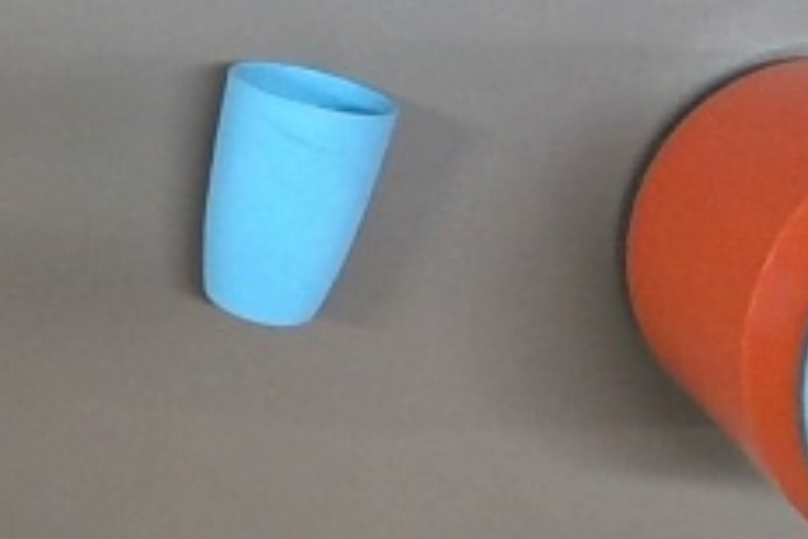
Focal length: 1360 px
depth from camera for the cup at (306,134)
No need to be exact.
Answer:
Approx. 58 centimetres.
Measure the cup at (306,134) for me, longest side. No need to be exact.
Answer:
Approx. 12 centimetres.
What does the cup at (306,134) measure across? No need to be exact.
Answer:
Approx. 7 centimetres.
